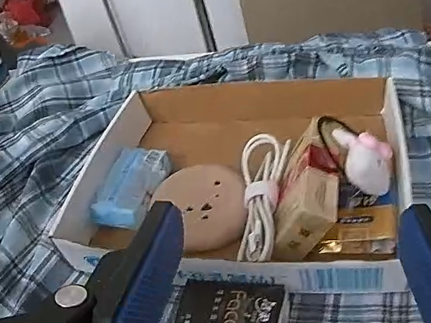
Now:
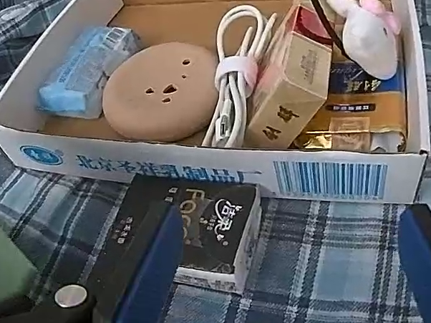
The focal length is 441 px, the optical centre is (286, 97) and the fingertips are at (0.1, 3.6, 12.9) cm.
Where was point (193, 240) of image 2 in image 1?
out of view
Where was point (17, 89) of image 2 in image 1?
[73, 206]
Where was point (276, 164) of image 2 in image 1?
[300, 271]
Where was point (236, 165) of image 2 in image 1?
[269, 272]
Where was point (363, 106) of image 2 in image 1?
[364, 218]
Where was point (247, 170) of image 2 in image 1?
[277, 275]
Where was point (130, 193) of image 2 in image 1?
[185, 294]
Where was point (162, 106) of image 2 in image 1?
[202, 222]
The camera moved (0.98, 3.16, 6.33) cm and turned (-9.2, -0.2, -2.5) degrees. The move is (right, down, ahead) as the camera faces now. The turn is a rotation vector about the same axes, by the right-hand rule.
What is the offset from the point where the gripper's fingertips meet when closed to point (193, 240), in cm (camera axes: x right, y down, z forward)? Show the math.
Same point in image 1: out of view, so can't triangulate
Depth ~ 17.6 cm
Right of the camera ~ -3.9 cm
Down from the camera ~ 6.0 cm
From the fingertips = (right, down, depth) - fingertips = (-3.9, 6.0, 17.6) - (0.1, 3.6, 12.9) = (-4.0, 2.4, 4.7) cm
Would the fingertips close on that exact spot? no
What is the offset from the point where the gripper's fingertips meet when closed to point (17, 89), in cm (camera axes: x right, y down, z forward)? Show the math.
Same point in image 1: (73, 206)
Lens distortion: too large to triangulate
Depth ~ 24.0 cm
Right of the camera ~ -16.9 cm
Down from the camera ~ -0.5 cm
From the fingertips = (right, down, depth) - fingertips = (-16.9, -0.5, 24.0) - (0.1, 3.6, 12.9) = (-17.0, -4.1, 11.1) cm
Would the fingertips close on that exact spot? no
